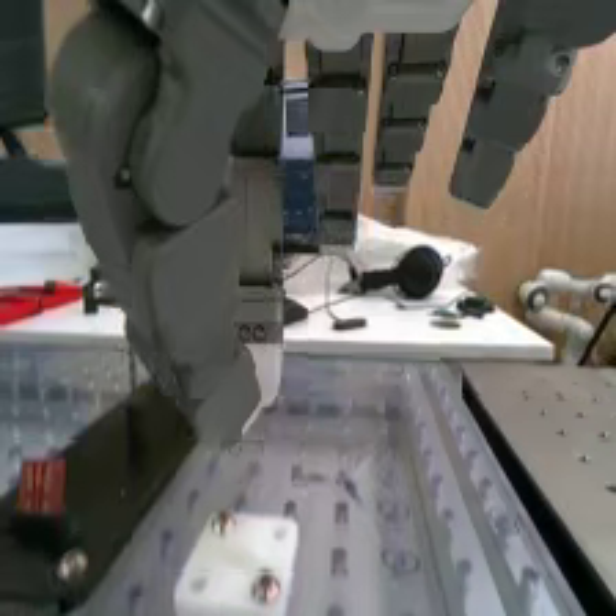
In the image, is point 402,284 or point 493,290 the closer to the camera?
point 402,284

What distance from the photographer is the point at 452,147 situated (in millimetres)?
2285

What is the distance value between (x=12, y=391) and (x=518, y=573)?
0.35m

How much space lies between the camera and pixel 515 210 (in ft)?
7.65

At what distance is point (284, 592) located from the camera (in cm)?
13.2

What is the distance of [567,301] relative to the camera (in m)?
2.37

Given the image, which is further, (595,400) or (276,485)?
(595,400)

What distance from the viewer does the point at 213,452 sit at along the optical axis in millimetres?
221

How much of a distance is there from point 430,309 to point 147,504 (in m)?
0.74

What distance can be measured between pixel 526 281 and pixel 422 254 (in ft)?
6.05

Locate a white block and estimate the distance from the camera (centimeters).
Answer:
(229, 584), 13.3 centimeters

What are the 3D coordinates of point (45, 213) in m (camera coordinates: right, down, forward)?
(-0.837, -0.222, 1.172)

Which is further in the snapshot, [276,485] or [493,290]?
[493,290]

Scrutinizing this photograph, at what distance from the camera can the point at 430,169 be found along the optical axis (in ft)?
7.63

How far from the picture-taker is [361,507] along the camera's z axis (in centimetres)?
18.0

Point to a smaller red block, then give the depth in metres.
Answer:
(42, 488), 0.154 metres

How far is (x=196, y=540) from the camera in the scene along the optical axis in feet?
0.53

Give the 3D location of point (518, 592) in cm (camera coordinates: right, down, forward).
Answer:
(7.6, 8.0, 13.8)

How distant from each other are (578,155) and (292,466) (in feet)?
9.05
